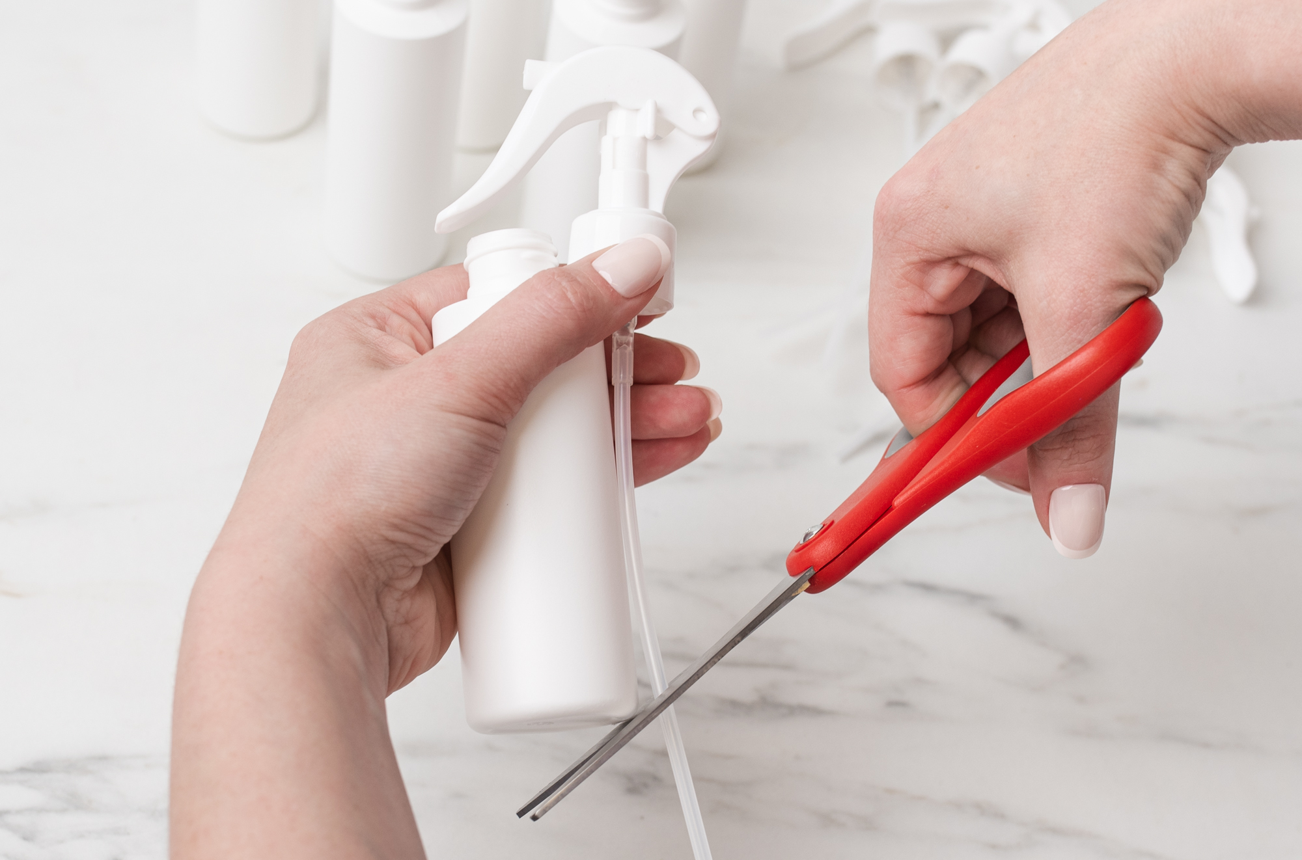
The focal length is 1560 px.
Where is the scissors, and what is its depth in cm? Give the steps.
Pixel: (906, 496)
Endpoints: (515, 813), (1151, 303)
Size in the image = sqrt((1151 - 515)^2 + (813 - 303)^2) = 815 px
True size ≈ 20.4 cm
Distance from the camera = focal length * true size / size in the image = 1560 * 20.4 / 815 = 39.0 cm
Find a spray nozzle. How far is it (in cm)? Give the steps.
Pixel: (607, 96)
Endpoints: (440, 213), (708, 94)
Size in the image = sqrt((708 - 440)^2 + (213 - 94)^2) = 293 px
True size ≈ 7.4 cm
Distance from the camera = focal length * true size / size in the image = 1560 * 7.4 / 293 = 39.4 cm
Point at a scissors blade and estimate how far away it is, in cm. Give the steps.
Pixel: (661, 700)
Endpoints: (518, 817), (812, 570)
Size in the image = sqrt((812 - 518)^2 + (817 - 570)^2) = 384 px
True size ≈ 9.7 cm
Distance from the camera = focal length * true size / size in the image = 1560 * 9.7 / 384 = 39.4 cm
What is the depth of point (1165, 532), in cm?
51.9
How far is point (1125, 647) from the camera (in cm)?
49.5
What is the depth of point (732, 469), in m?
0.519
